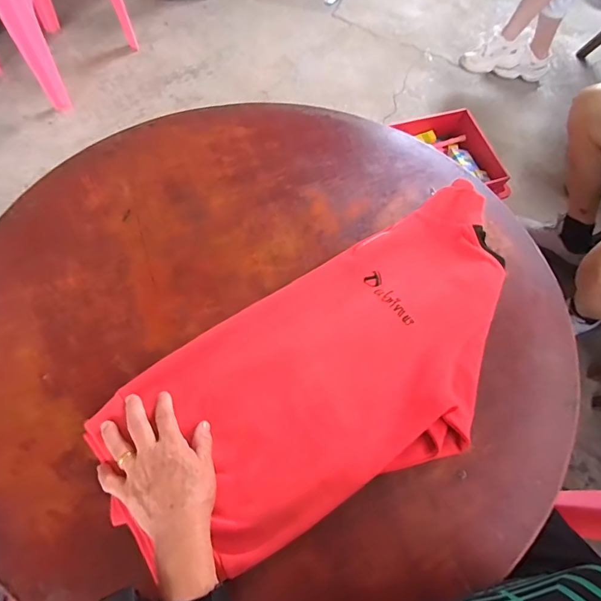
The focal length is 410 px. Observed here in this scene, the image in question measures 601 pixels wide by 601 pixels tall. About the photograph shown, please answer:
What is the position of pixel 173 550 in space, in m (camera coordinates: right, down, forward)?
(-0.108, 0.213, 0.347)

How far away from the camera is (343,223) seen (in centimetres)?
62.4

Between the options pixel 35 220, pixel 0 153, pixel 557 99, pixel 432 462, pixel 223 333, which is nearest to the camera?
pixel 432 462

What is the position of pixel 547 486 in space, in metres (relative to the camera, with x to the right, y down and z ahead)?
(0.270, 0.203, 0.442)

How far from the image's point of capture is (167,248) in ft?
1.912

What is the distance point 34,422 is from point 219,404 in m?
0.203

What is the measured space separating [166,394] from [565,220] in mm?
1152

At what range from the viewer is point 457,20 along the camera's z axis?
1.815m

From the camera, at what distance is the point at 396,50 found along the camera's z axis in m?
1.704

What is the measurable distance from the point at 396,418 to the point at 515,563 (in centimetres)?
17.7

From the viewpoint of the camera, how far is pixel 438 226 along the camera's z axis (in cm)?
59.7

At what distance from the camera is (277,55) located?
5.309 feet

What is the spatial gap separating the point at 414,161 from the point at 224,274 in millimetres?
385

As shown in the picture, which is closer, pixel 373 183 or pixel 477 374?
pixel 477 374

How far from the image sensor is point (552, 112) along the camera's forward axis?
1.572m

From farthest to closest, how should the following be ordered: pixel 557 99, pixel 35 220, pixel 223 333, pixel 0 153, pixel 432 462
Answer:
pixel 557 99 → pixel 0 153 → pixel 35 220 → pixel 223 333 → pixel 432 462

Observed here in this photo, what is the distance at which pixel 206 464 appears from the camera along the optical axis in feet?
1.332

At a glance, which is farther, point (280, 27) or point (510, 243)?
point (280, 27)

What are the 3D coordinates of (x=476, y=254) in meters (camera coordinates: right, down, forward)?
(0.251, -0.066, 0.581)

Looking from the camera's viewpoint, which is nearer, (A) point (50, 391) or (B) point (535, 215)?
(A) point (50, 391)

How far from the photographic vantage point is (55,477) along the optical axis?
0.427 m

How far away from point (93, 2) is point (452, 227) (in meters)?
1.841

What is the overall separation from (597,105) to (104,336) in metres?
1.082
